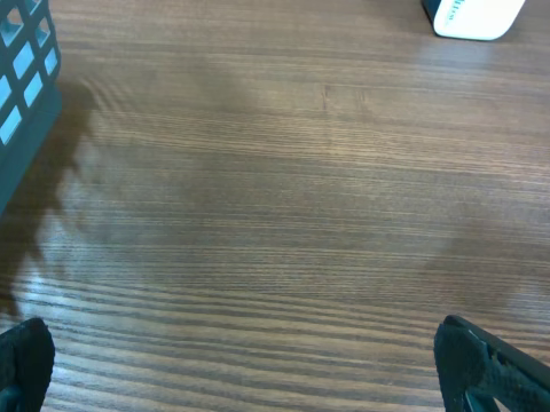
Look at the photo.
The distance from the camera to the spot at x=222, y=366 comes out to 20.7 centimetres.
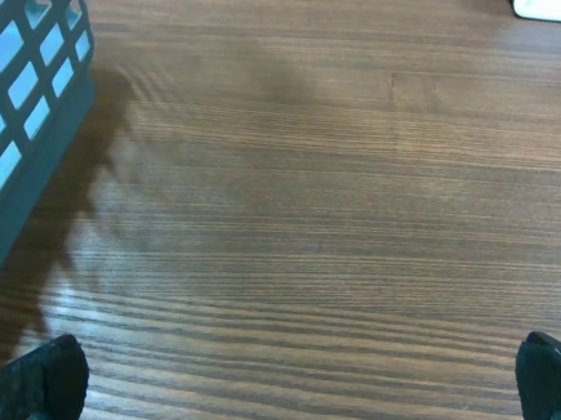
The distance from the camera to the spot at x=403, y=67 comes out to 36.4 centimetres.
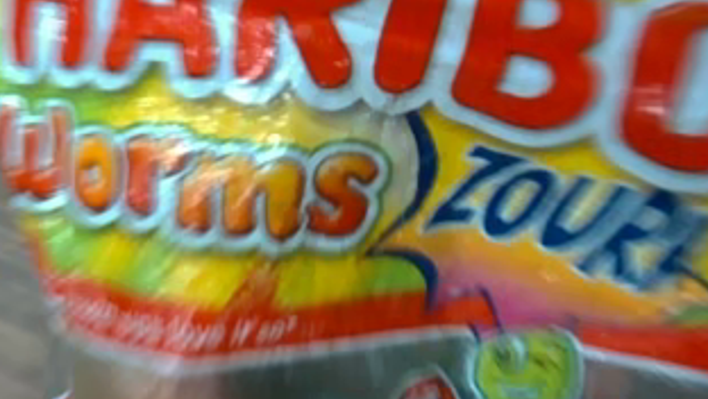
The distance from the camera to the spot at x=371, y=55 comes out to 10.5 centimetres.
